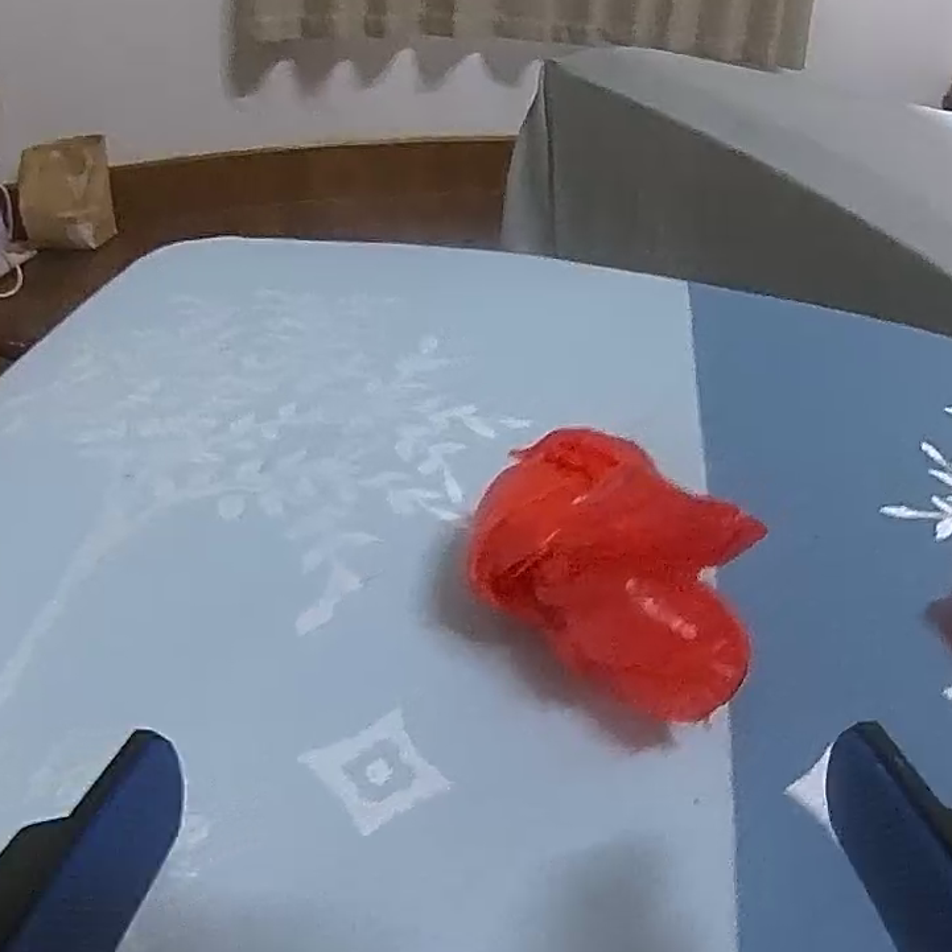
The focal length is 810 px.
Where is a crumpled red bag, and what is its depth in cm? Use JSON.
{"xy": [605, 571], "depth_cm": 16.8}
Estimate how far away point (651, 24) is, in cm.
178.1
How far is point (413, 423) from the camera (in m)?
0.267
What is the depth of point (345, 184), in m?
1.858
